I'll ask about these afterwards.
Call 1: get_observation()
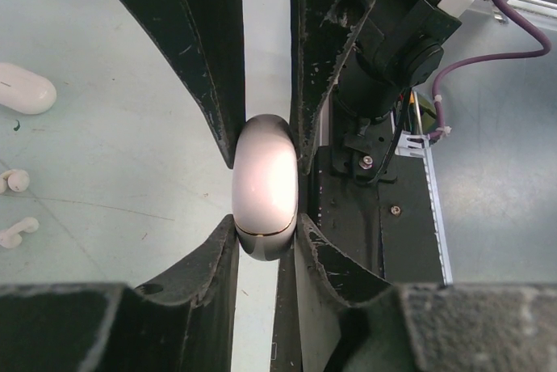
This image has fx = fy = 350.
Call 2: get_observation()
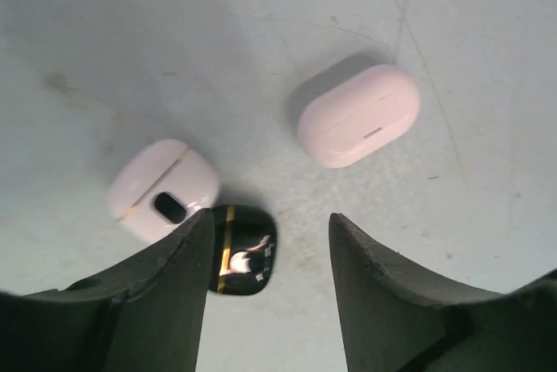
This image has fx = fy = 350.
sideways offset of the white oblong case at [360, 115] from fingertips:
47 mm to the right.
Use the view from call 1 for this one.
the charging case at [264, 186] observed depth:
115 mm.
